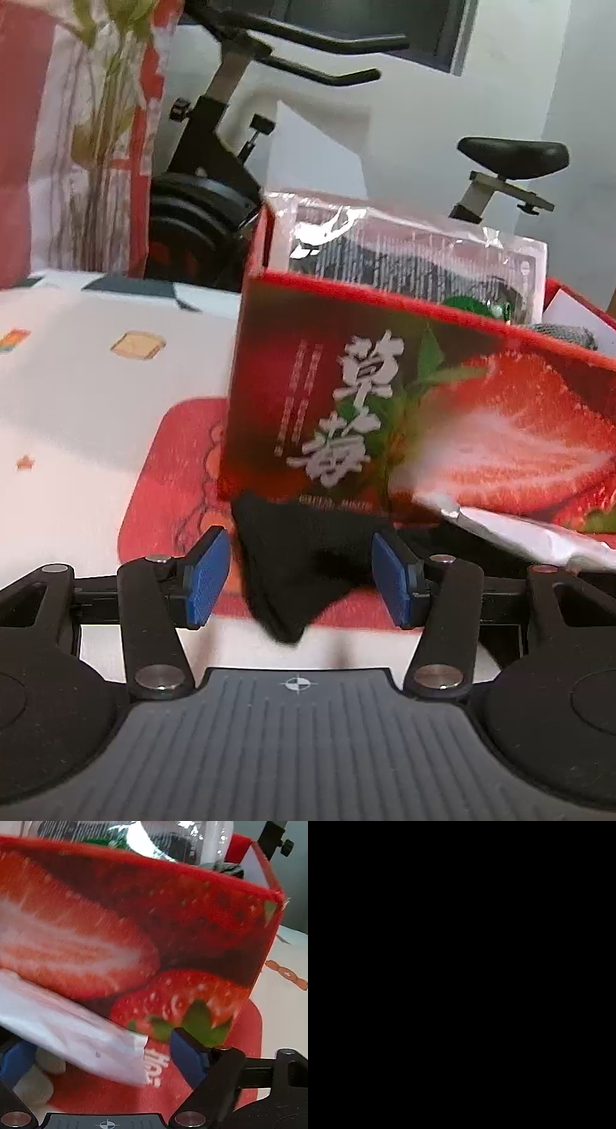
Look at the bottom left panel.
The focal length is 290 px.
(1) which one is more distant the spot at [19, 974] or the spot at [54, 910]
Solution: the spot at [19, 974]
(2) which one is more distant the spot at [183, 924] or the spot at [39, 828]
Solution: the spot at [39, 828]
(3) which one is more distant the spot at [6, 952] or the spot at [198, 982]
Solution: the spot at [6, 952]
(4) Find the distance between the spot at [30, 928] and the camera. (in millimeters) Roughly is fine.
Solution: 214 millimetres
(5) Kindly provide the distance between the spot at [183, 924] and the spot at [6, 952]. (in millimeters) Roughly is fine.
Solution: 157 millimetres
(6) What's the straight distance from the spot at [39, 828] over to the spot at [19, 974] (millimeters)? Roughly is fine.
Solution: 248 millimetres
